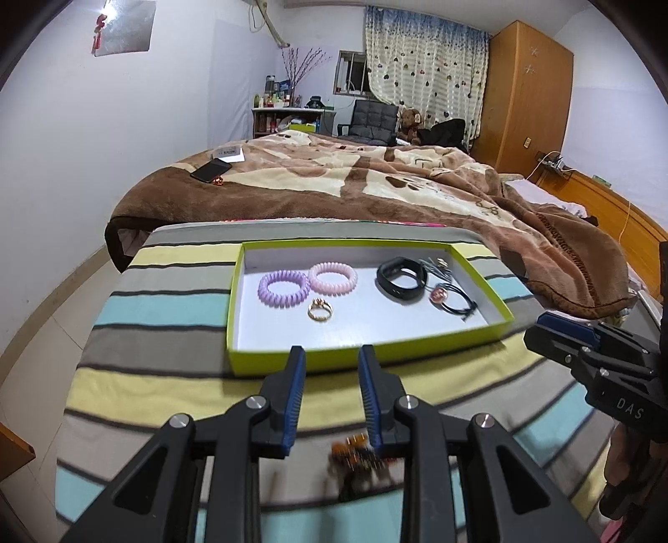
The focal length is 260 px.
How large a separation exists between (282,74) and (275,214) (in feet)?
8.488

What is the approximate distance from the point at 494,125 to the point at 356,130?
1.321 meters

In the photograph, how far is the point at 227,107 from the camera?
64.93 inches

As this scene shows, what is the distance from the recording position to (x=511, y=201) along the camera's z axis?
2.967ft

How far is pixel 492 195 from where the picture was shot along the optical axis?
104.4cm

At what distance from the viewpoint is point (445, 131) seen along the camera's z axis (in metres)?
1.941

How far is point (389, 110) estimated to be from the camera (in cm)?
200.6

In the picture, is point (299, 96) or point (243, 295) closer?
point (243, 295)

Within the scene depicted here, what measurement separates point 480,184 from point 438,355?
3.935 ft

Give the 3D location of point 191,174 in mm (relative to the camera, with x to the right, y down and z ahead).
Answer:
(-432, -350, 660)

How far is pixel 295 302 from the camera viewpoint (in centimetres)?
25.2

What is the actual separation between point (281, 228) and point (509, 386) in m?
0.358

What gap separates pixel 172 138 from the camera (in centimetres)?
124.9

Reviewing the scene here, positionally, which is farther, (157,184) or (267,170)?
(267,170)

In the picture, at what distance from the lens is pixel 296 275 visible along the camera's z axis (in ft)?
0.914

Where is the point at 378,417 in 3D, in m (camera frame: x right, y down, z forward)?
(0.015, 0.041, 0.073)

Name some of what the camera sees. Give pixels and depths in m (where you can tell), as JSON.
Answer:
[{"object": "black charm tie", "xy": [440, 295]}, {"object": "brown blanket", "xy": [375, 188], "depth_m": 0.790}, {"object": "black wristband", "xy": [401, 283]}, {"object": "purple coil tie", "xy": [284, 289]}, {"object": "gold ring", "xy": [320, 311]}, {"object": "green-rimmed tray", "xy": [259, 361], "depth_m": 0.175}]

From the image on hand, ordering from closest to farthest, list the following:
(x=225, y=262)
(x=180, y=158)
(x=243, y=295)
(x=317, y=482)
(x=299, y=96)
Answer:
1. (x=317, y=482)
2. (x=243, y=295)
3. (x=225, y=262)
4. (x=180, y=158)
5. (x=299, y=96)
